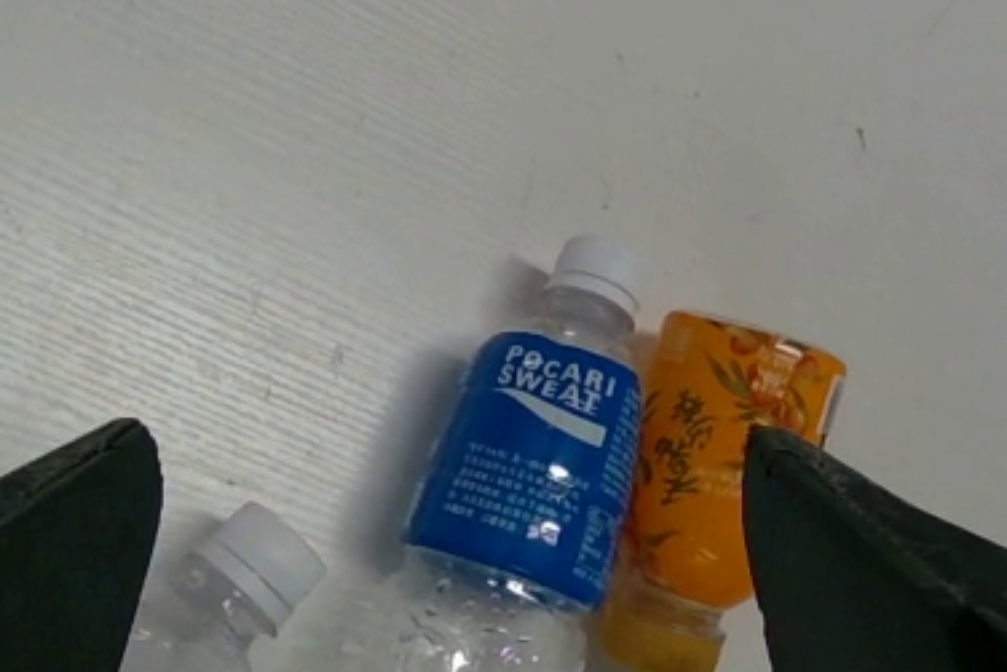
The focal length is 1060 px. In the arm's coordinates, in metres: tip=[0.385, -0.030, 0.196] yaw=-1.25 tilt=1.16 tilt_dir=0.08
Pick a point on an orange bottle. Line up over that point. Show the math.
Orange bottle: at (719, 483)
Going straight down, the gripper lands at: (171, 504)
Offset right in the picture ≈ 0.151 m
Offset up in the picture ≈ 0.008 m
Picture right, in the arm's axes = (cos(yaw), sin(yaw)) = (cos(-1.25), sin(-1.25)) = (0.315, -0.949)
Picture up, in the arm's axes = (-sin(yaw), cos(yaw)) = (0.949, 0.315)
Move = offset right × picture right + offset up × picture up = 0.151 × (0.315, -0.949) + 0.008 × (0.949, 0.315) = (0.055, -0.141) m
Goal = tip + move = (0.385, -0.030) + (0.055, -0.141) = (0.440, -0.171) m
Length of the move = √(0.055² + (-0.141)²) = 0.151 m
Lined up already (within 0.02 m)? 0.151 ≥ 0.02, so no
